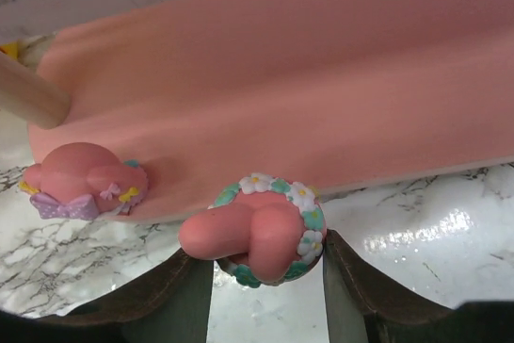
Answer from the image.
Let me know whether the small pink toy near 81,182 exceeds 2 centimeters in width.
yep
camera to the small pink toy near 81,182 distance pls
6.8 inches.
